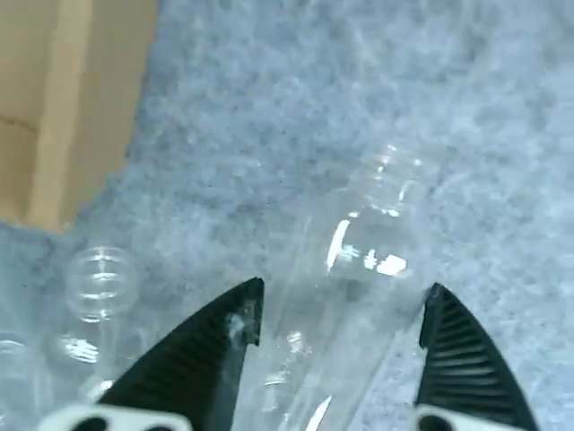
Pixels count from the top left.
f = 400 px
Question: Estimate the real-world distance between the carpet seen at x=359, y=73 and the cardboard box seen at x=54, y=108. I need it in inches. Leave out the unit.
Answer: 2.9

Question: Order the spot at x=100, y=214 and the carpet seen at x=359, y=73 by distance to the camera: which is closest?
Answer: carpet seen at x=359, y=73

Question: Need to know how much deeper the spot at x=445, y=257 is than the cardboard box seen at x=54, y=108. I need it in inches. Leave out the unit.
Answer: 2.3

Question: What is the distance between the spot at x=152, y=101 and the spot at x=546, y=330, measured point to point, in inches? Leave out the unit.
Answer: 6.0

